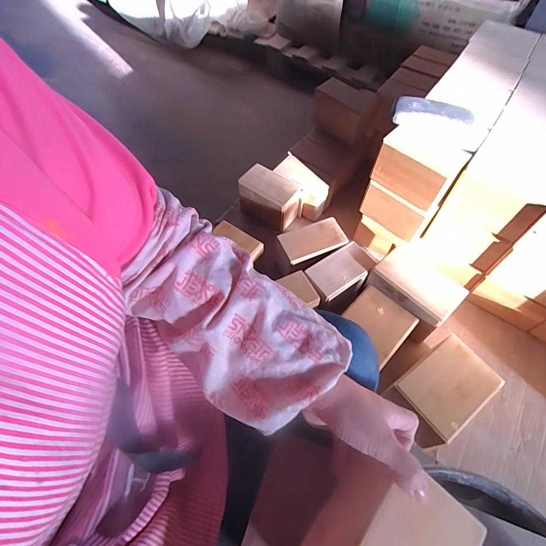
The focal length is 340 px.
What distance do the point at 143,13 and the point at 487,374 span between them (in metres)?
2.034

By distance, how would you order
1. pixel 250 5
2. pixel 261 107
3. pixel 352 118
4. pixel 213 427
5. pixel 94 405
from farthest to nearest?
pixel 250 5 > pixel 261 107 > pixel 352 118 > pixel 213 427 > pixel 94 405

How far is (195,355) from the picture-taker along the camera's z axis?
0.330 metres

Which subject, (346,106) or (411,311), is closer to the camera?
(411,311)

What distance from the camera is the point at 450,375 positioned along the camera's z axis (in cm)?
61.8

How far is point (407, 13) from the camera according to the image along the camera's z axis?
117.9cm

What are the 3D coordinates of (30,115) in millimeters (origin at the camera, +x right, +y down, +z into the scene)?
(-142, -92, 202)

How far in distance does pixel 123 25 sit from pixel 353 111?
158.3cm

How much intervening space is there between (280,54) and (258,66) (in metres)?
0.151

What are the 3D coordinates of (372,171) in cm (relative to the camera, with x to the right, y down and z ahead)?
(20.9, -21.3, 72.5)

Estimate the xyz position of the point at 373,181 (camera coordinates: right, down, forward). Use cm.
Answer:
(21.4, -19.6, 73.6)

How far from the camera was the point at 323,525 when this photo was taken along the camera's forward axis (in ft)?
1.149

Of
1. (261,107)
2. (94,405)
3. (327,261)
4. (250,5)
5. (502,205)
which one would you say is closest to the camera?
(94,405)

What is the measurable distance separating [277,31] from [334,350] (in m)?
1.650

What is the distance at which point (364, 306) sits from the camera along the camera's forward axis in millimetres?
704

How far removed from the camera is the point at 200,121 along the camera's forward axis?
1486mm

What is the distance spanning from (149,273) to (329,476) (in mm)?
305

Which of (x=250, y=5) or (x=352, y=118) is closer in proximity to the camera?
(x=352, y=118)

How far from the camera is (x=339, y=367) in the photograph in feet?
1.002

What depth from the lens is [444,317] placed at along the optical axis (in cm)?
66.7

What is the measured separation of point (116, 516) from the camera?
0.321 m

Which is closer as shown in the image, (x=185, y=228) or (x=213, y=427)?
(x=185, y=228)

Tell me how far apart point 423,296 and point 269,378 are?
48.0cm
